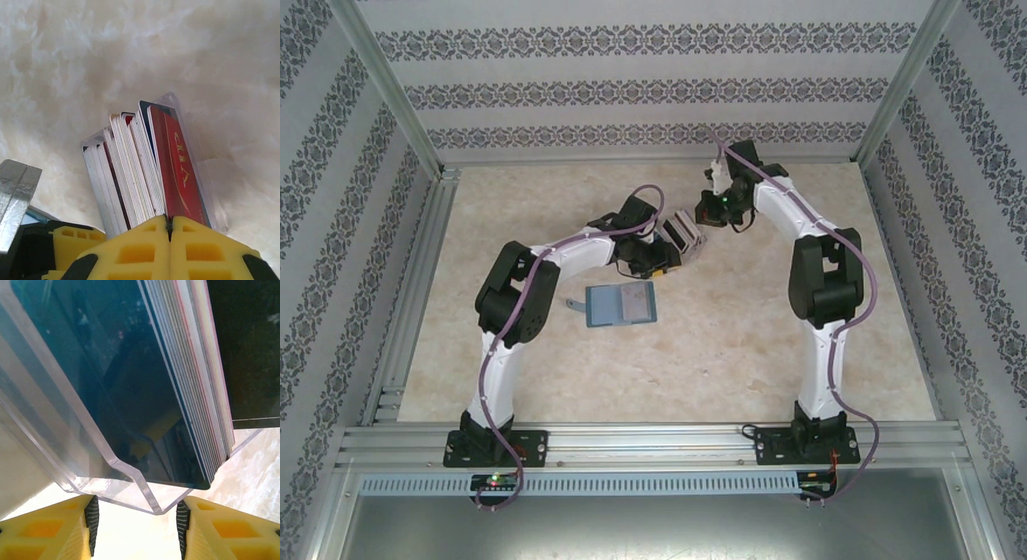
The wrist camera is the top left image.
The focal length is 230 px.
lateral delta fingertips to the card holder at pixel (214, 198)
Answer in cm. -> Maybe 3.5 cm to the right.
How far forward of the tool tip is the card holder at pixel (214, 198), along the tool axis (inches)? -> Roughly 3.0 in.
